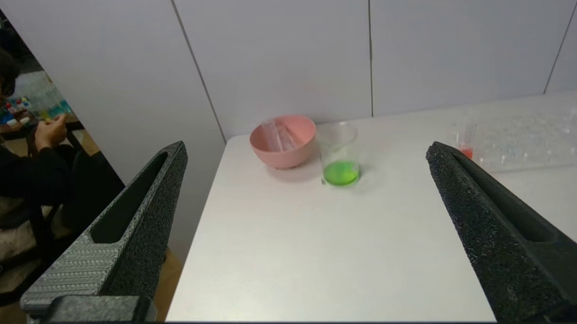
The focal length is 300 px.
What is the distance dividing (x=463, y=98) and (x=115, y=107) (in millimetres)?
884

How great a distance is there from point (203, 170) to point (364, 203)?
1.838 feet

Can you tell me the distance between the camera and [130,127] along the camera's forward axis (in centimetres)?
83.3

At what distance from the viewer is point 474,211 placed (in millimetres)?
91

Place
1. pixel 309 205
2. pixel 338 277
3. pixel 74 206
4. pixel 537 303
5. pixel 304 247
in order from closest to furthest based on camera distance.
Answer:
pixel 537 303 → pixel 338 277 → pixel 304 247 → pixel 309 205 → pixel 74 206

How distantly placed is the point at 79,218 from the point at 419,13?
1.104m

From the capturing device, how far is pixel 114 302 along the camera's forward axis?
0.061 m

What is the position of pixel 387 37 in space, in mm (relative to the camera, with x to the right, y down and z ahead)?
(213, -267, 651)

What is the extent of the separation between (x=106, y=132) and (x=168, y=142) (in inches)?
6.96

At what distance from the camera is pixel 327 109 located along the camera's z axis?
2.543 ft

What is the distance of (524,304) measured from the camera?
7.1 centimetres

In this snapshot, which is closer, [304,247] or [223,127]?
[304,247]

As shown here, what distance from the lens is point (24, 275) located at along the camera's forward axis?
90.4 cm

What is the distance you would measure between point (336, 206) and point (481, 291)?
9.76 inches

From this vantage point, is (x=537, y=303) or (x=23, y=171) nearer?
(x=537, y=303)

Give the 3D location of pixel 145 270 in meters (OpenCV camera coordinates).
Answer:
(-0.039, 0.030, 0.083)

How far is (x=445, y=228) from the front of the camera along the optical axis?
1.590 feet

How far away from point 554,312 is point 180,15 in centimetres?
71.6

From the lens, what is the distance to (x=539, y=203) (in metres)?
0.484

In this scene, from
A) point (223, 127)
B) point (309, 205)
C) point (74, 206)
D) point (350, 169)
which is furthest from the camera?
point (74, 206)

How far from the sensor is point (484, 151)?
1.922ft

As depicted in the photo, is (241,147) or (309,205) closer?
(309,205)

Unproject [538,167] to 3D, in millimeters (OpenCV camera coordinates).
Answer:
(439, 10, 535)
